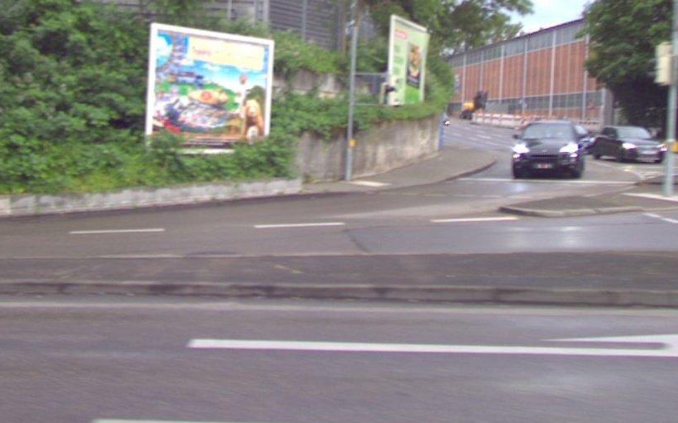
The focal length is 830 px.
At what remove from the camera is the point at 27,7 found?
19.1 metres

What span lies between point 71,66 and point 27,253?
8860 mm

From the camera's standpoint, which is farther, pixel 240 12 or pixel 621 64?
pixel 621 64

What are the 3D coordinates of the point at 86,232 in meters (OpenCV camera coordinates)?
(-4.38, 0.36, 14.11)

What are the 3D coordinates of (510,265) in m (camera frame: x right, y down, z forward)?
(1.80, 0.54, 9.10)

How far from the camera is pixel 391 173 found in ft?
88.1

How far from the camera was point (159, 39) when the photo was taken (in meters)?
18.0

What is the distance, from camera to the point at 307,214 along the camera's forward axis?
16956 mm

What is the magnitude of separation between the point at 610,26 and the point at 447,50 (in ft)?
82.9

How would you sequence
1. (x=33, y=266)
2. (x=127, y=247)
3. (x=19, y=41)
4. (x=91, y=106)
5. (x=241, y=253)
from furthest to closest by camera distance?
(x=19, y=41), (x=91, y=106), (x=127, y=247), (x=241, y=253), (x=33, y=266)

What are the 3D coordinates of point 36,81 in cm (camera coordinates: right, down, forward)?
(-704, -291, 1858)

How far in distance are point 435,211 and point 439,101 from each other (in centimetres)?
1564

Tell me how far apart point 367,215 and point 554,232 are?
177 inches

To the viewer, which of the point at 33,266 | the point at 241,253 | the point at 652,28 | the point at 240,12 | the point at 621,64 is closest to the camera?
the point at 33,266

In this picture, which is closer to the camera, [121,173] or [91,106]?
[121,173]

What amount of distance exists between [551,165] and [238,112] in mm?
9927

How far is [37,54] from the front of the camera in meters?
19.8

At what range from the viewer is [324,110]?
932 inches

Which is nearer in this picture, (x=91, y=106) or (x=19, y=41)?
(x=91, y=106)

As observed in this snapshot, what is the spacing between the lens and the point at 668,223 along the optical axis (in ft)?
47.7

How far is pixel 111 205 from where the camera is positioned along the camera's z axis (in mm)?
16781

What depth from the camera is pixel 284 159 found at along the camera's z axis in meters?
20.6

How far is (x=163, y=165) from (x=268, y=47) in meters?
4.54
